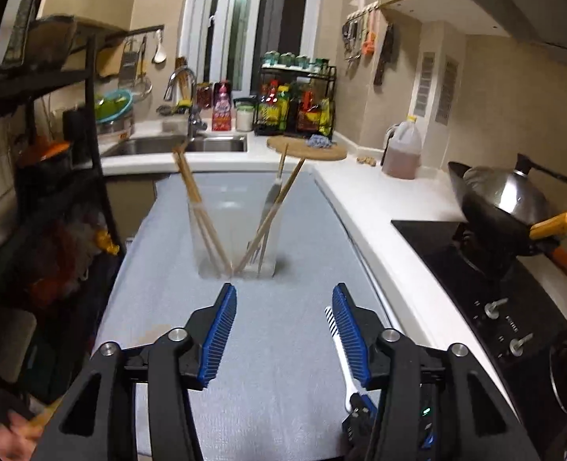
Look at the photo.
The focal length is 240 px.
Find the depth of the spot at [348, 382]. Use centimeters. 28.2
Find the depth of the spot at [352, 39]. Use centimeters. 85.4
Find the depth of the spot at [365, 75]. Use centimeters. 83.0
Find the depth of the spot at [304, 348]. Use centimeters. 32.7
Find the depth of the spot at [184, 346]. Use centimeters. 7.1
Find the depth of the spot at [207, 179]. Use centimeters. 76.7
